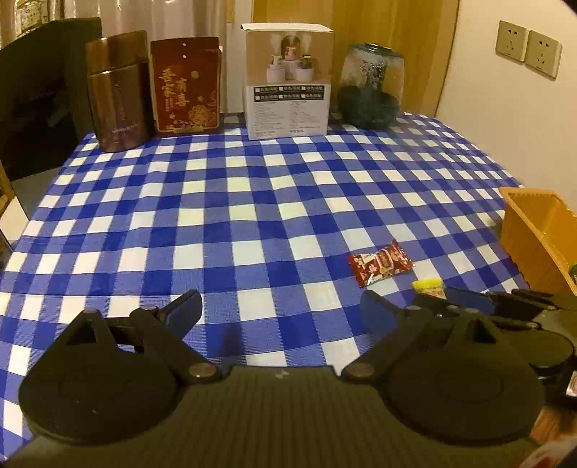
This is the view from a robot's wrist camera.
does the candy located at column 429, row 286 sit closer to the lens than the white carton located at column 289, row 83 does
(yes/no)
yes

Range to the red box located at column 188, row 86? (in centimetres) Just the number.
36.0

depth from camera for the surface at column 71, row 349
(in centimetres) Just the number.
5.4

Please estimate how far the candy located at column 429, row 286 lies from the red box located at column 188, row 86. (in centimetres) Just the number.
41.6

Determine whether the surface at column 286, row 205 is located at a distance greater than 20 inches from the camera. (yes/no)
no

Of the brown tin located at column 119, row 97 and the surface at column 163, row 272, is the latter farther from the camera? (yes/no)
no

